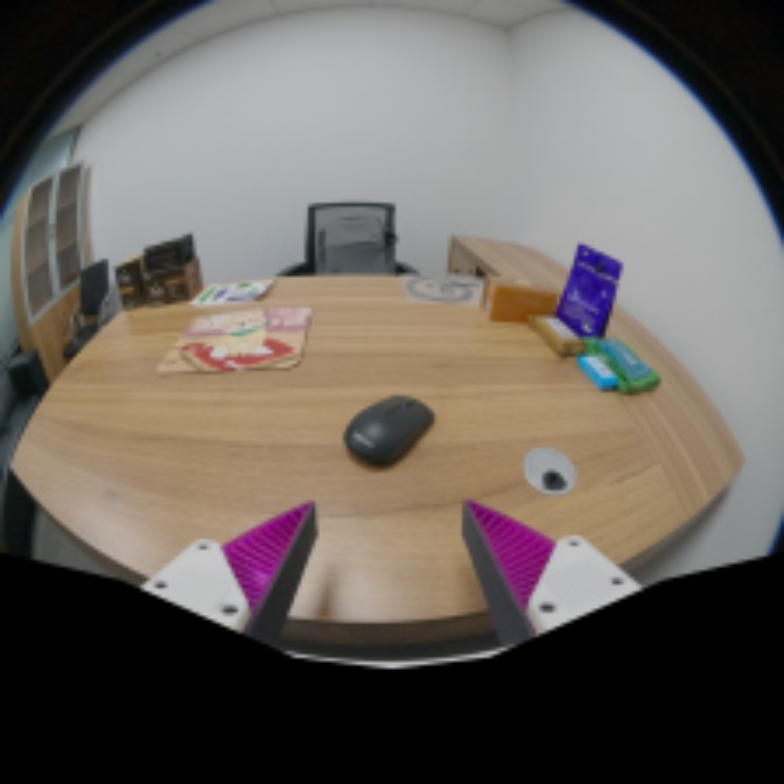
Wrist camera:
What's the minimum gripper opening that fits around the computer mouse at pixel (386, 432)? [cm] I'd say 5.9 cm.
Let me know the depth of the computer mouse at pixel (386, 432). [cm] I'd say 29.4 cm.
